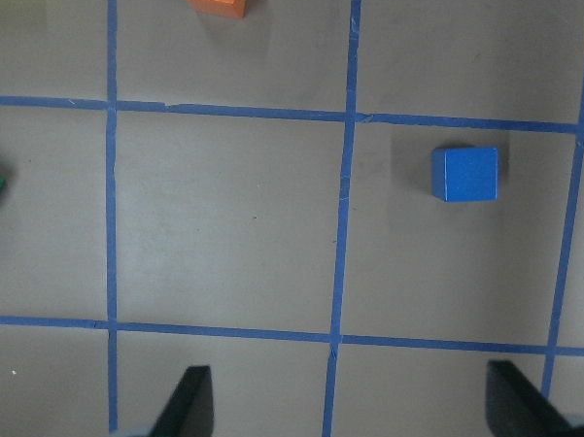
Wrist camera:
The lateral shift required before the jaws line up with the blue block at (464, 172) is 0.13 metres to the right.
Projected onto the approach axis, the distance from the fingertips to the blue block at (464, 172) comes to 0.26 metres.
In the eye-in-hand camera, the up/down gap between the gripper's aim and the blue block at (464, 172) is 0.07 metres up.
